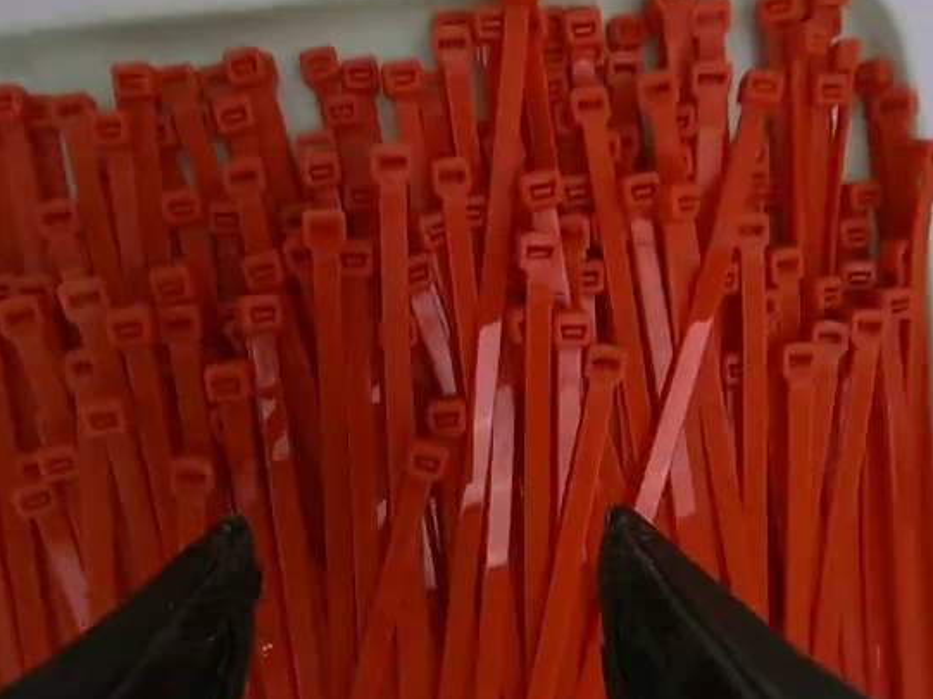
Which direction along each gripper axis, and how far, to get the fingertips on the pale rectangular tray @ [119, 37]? 0.073 m to the left; 0.059 m up; 0.101 m forward.
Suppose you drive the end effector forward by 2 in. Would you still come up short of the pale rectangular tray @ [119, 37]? Yes.
